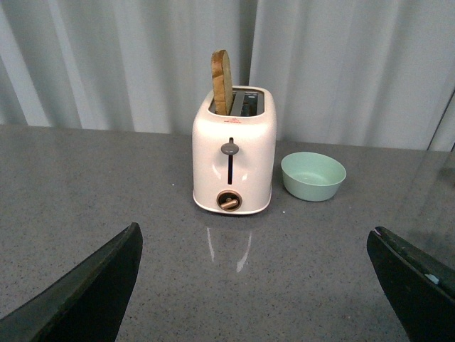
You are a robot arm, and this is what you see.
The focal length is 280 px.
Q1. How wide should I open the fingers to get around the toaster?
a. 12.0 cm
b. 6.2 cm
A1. a

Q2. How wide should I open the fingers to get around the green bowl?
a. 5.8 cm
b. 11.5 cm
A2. b

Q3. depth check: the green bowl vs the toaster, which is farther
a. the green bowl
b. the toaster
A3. a

